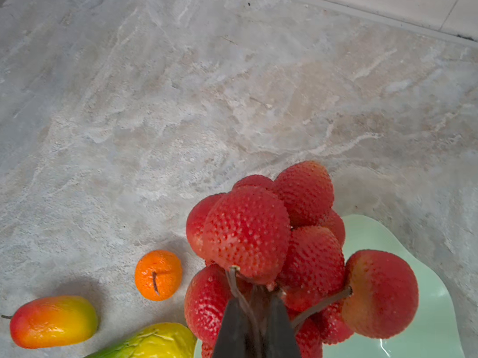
Operator: To drop the small round orange fake fruit at (158,273) out of the shot soonest, which way should the camera pan, right or left?
Robot: Right
Operator: Which side edge, right or left, would the small round orange fake fruit at (158,273) leave the frame through if it took the shortest horizontal path out?
Robot: Left
